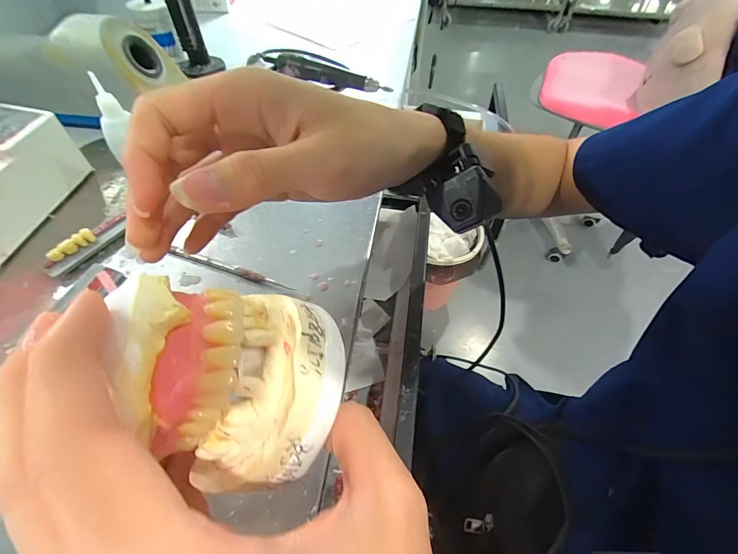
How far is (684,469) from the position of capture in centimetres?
26.2

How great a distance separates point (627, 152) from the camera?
27.4 cm

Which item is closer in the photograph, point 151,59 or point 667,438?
point 667,438

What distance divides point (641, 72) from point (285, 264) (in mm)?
1403

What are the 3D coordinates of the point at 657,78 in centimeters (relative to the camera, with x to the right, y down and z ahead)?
(73.9, -50.9, 91.1)

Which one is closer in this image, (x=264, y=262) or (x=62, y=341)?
(x=62, y=341)

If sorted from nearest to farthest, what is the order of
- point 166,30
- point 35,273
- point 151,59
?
point 35,273
point 151,59
point 166,30

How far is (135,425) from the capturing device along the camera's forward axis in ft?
0.312

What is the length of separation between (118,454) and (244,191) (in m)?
0.099

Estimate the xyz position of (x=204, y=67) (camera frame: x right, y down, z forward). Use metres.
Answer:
(-0.230, -0.294, 0.498)

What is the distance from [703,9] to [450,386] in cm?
108.1

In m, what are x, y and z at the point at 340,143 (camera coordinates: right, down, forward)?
(-0.012, -0.058, 0.153)

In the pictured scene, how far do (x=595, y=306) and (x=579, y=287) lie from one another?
0.091 meters

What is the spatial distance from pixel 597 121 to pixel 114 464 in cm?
151.5

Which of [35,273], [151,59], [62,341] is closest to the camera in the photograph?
[62,341]

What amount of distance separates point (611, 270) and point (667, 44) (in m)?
0.801

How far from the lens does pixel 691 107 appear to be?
24.3cm

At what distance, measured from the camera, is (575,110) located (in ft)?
3.887

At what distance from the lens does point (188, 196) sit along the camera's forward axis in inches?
5.34

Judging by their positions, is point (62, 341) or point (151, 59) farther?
point (151, 59)

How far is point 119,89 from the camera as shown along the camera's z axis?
1.212 feet

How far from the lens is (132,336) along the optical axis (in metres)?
0.094

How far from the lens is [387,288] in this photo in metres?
0.494
